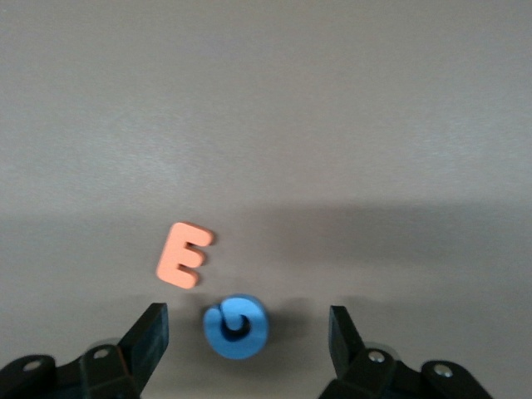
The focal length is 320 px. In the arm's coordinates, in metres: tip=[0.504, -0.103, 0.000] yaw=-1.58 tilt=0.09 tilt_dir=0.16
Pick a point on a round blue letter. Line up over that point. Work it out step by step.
Round blue letter: pixel (237, 327)
Where the gripper would land: (248, 324)
Error right in the picture ≈ -0.006 m
Error up in the picture ≈ -0.001 m
Picture right, in the arm's axes = (cos(yaw), sin(yaw)) = (cos(-1.58), sin(-1.58)) = (-0.009, -1.000)
Picture up, in the arm's axes = (-sin(yaw), cos(yaw)) = (1.000, -0.009)
Move = error right × picture right + error up × picture up = -0.006 × (-0.009, -1.000) + (-0.001) × (1.000, -0.009) = (-0.001, 0.006) m
Target = tip + move = (0.504, -0.103) + (-0.001, 0.006) = (0.503, -0.097) m
Length of the move = √((-0.001)² + 0.006²) = 0.006 m
Lined up to begin with (within 0.02 m)? 0.006 < 0.02, so yes
